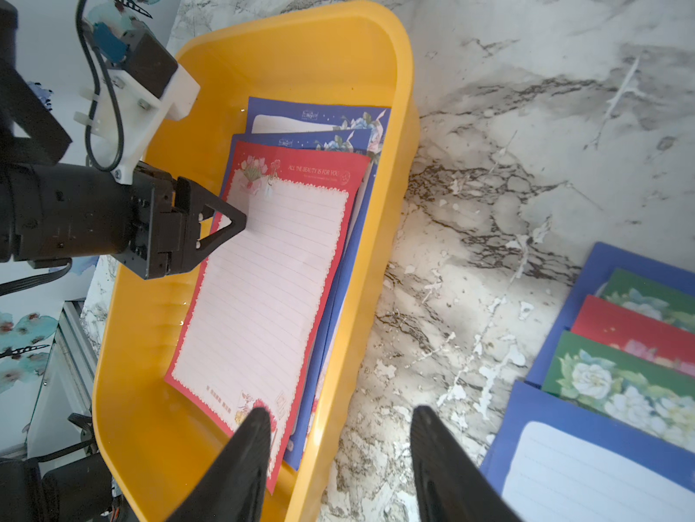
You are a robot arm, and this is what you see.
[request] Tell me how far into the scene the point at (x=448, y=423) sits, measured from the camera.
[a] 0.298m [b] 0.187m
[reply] b
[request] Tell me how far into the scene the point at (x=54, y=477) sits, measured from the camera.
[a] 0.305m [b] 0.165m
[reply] a
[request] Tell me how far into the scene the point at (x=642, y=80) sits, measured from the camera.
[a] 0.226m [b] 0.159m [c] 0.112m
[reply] b
